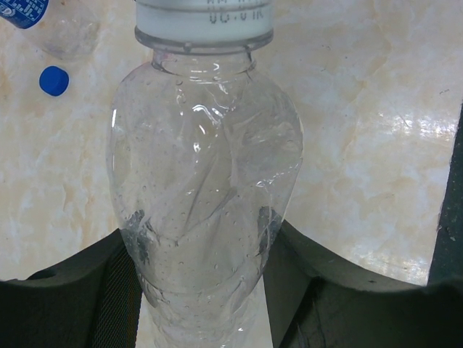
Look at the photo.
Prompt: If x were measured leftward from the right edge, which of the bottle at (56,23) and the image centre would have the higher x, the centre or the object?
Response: The object.

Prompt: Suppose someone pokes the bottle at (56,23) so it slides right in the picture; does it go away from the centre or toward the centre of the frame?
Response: Toward the centre.

